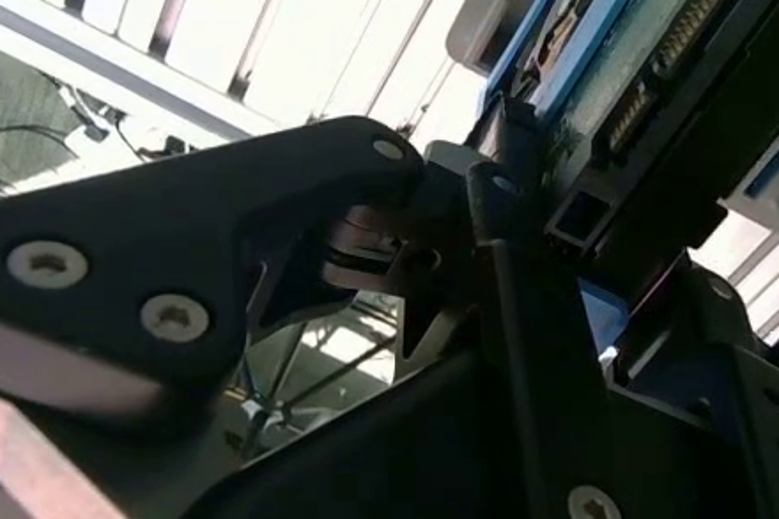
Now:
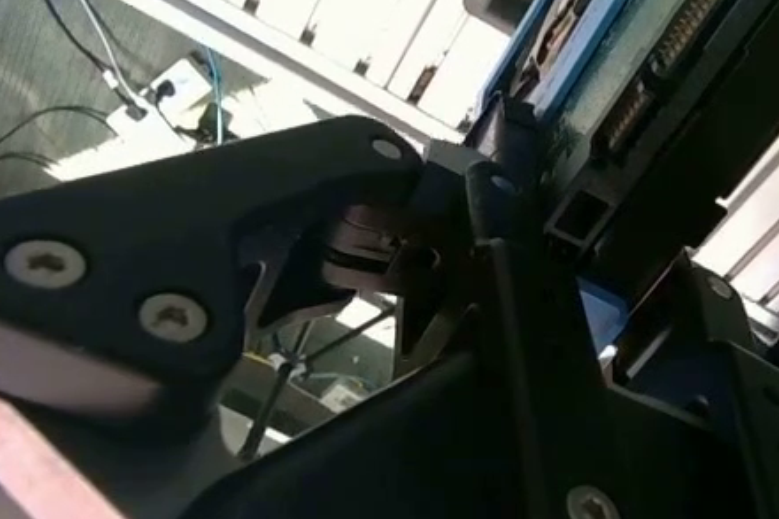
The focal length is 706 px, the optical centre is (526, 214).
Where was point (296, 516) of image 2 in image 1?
on the gripper
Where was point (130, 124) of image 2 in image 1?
[89, 146]
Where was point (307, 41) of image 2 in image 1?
[237, 94]
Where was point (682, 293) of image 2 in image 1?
on the gripper
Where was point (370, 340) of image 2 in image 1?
[358, 374]
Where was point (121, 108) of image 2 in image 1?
[79, 128]
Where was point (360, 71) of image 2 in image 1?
hidden
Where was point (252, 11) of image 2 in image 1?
[161, 55]
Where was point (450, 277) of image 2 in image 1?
on the gripper
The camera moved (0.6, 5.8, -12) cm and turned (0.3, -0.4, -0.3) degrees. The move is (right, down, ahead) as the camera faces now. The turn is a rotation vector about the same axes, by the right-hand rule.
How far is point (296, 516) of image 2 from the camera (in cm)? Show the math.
Match in image 1: it moves with the camera, so can't triangulate
Depth by eye ≈ 5.9 cm
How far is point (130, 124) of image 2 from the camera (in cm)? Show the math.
Match in image 1: (89, 146)
Lens distortion: small
With the camera's turn undone = (89, 146) rotated by (-0.3, 0.4, 0.3) degrees = (96, 148)
Disparity in x = 96 − 130 = -34 px
Pixels from centre = 96 − 526 = -430 px
Depth = (focal length × move right − pixels from centre × move ahead) / disparity = (706 × 0.6 − (-430) × (-12)) / (-34) = (423.6 − 5160) / (-34) = -4736.4 / (-34) = 139.3 cm
